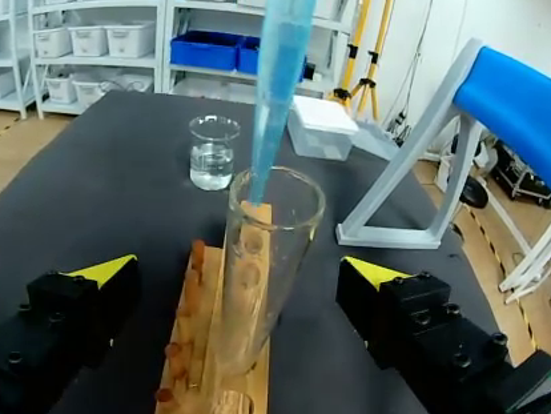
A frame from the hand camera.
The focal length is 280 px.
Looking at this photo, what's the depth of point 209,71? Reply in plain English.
It's about 1.54 m away.
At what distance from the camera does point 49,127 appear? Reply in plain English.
Point 49,127 sits about 1.62 m away.
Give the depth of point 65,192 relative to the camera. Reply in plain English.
The depth is 0.30 m.
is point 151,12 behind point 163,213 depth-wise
Yes
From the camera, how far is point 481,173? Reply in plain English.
1.79 m or so.
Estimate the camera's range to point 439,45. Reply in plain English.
It's about 1.92 m away.
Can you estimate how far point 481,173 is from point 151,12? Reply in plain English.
Looks like 2.90 m.
